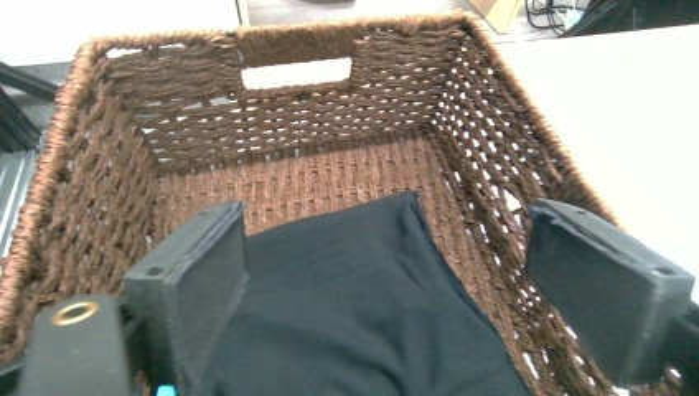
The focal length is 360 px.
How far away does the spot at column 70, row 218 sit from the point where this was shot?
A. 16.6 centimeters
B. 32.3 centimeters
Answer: A
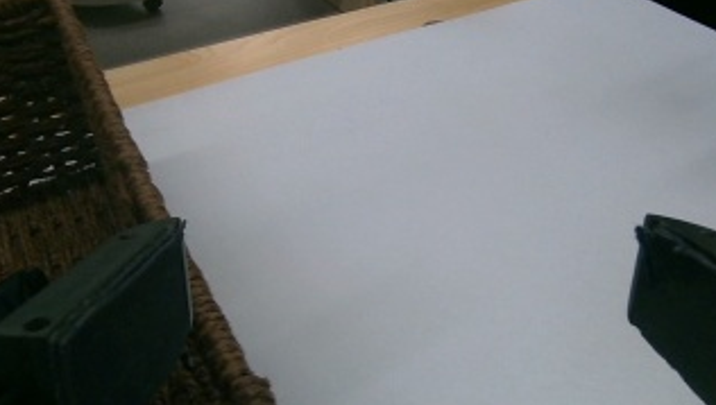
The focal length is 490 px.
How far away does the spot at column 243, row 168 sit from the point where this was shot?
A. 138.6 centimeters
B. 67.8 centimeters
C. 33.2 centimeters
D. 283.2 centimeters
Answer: C
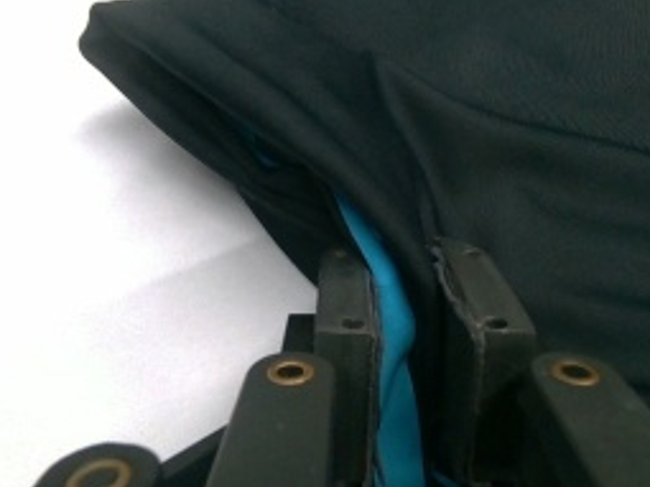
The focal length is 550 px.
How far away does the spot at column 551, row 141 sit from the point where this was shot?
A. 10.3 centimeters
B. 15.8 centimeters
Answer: A
